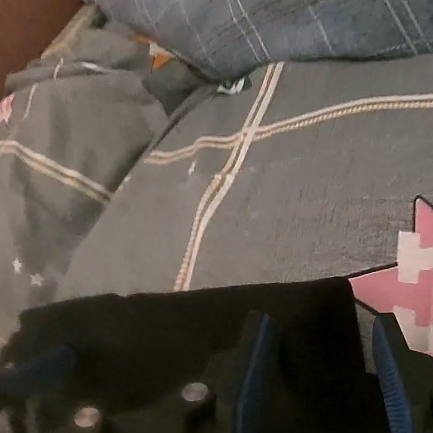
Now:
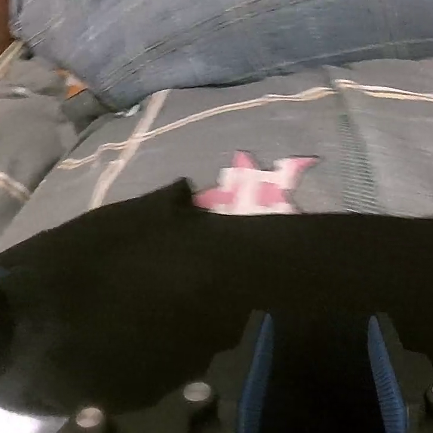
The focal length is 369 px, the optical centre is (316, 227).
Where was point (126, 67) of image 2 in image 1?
[228, 32]
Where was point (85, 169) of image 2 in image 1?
[181, 172]
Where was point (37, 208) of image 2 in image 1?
[121, 224]
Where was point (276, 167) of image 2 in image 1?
out of view
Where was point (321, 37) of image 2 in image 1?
out of view
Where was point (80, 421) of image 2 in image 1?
on the gripper
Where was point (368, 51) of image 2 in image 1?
out of view
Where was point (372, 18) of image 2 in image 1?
out of view
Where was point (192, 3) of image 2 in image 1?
out of view
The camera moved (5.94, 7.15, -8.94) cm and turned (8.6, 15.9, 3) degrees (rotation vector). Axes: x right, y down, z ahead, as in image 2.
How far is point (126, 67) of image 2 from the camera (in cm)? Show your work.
In image 1: (228, 32)
Lens distortion: too large to triangulate
Depth by eye ≈ 43.8 cm
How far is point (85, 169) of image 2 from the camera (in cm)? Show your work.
In image 1: (181, 172)
Lens distortion: too large to triangulate
Depth by eye ≈ 36.3 cm
